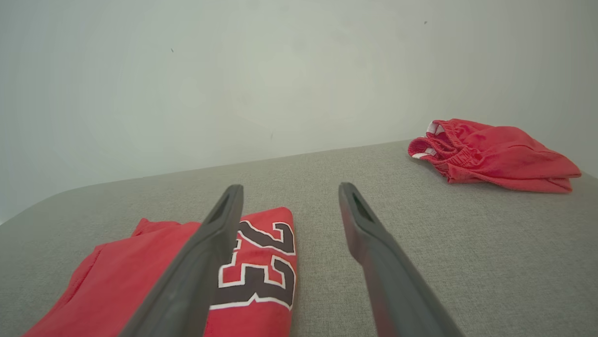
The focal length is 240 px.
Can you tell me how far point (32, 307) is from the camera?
8.37 inches

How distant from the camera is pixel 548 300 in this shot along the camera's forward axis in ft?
0.53

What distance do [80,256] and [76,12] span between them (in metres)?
0.59

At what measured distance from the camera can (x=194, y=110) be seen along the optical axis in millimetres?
629

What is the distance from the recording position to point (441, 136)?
37.5 centimetres

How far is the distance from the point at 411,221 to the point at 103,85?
0.75 metres

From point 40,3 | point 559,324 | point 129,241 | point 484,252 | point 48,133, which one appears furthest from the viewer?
point 48,133

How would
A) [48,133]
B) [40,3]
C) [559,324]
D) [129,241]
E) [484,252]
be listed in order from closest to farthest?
[559,324], [484,252], [129,241], [40,3], [48,133]

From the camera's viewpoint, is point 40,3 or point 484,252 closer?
point 484,252

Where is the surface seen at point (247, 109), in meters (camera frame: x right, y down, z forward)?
(-0.133, -0.151, 0.627)

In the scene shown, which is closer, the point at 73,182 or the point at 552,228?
the point at 552,228

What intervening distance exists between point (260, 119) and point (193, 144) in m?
0.20

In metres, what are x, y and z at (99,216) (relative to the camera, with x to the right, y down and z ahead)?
(-0.292, 0.069, 0.341)

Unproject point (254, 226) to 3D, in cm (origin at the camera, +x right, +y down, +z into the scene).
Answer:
(-4.3, 5.5, 22.8)

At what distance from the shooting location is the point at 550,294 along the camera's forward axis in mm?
165

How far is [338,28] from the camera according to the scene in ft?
1.80

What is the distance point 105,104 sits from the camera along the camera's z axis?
62.3cm

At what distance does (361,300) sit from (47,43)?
0.86 metres

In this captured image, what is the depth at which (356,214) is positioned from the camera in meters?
0.09

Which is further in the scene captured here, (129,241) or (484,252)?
(129,241)

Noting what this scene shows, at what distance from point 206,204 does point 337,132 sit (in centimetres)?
41.6

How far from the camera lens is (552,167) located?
266 millimetres

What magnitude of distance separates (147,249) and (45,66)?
27.55 inches
